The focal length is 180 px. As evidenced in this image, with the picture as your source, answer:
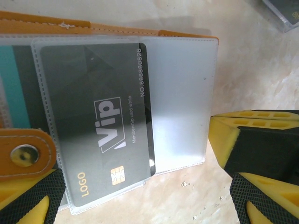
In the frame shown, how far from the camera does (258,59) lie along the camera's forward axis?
0.659 feet

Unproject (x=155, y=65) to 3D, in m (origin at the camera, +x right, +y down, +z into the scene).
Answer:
(0.005, -0.029, 0.108)

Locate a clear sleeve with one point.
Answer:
(182, 93)

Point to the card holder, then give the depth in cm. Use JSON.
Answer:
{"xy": [47, 22], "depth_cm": 8.5}

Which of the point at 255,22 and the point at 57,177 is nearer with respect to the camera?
the point at 57,177

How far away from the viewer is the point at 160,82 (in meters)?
0.113

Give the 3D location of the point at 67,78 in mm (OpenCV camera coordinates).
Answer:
(-36, -16, 84)

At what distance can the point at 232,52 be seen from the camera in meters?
0.172

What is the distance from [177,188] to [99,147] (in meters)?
0.103

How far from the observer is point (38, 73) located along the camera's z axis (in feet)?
0.257

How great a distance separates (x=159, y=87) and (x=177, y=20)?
2.16 inches

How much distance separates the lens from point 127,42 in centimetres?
9.6

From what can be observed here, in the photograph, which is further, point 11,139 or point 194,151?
point 194,151

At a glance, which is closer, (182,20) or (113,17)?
(113,17)

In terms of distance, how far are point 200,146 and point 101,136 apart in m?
0.085

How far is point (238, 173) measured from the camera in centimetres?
8.9

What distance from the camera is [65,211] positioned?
0.115 metres

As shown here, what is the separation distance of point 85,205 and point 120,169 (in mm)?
28

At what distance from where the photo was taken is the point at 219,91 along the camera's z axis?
6.89 inches
